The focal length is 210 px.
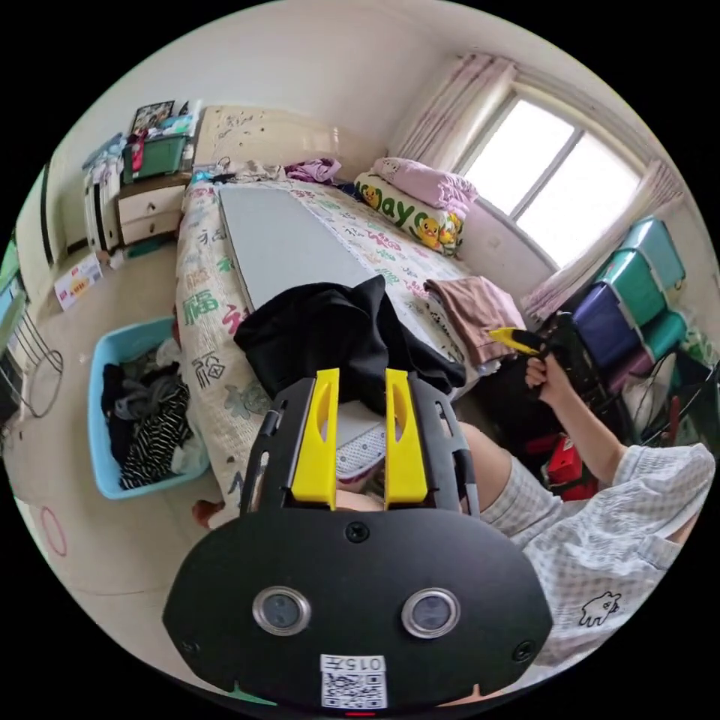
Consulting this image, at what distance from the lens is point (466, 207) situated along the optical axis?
46.13 inches

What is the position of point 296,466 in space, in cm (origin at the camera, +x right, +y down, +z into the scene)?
(-2.4, 3.6, 6.9)

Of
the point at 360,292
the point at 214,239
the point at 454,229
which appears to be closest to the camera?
the point at 360,292

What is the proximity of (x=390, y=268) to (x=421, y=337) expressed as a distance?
374mm

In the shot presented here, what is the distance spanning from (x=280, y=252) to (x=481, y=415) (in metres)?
1.529

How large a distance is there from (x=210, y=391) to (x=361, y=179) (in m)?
1.911

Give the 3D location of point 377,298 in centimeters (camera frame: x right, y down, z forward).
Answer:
(3.0, -13.4, 39.5)

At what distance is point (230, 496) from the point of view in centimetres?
24.7

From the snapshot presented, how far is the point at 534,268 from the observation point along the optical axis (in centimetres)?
116.8

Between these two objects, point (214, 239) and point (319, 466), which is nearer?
point (319, 466)

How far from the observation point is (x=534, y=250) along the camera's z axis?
1.128 metres

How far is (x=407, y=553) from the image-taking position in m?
0.040

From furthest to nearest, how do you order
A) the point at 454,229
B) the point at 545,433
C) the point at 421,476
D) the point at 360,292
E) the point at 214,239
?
the point at 454,229 > the point at 545,433 > the point at 214,239 > the point at 360,292 > the point at 421,476

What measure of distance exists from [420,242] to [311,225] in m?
0.898

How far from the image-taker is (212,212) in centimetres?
59.9

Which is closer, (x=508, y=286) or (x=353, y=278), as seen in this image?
(x=353, y=278)

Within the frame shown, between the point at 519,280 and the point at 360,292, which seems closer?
the point at 360,292

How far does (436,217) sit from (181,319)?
1440mm

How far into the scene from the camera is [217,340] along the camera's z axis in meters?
0.356

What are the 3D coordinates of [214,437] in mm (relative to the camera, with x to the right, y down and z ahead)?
(-240, 114, 280)

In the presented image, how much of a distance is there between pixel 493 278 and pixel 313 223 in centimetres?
145.4

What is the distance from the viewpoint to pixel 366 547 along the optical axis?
42 millimetres

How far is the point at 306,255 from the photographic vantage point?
610 millimetres
